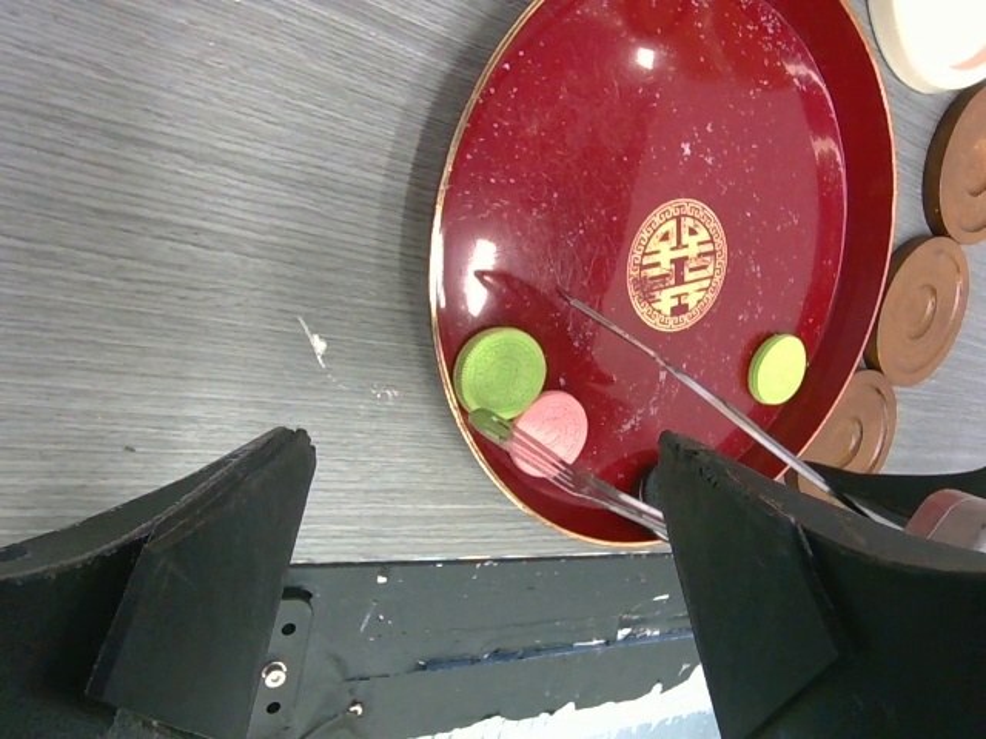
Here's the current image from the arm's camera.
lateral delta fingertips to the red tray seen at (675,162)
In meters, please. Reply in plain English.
The lateral shift required before the jaws line up with the red tray seen at (675,162) is 0.096 m right.
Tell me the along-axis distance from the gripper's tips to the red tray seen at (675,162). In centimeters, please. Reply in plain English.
For the fingertips to be even with the red tray seen at (675,162), the arm must advance 19.3 cm.
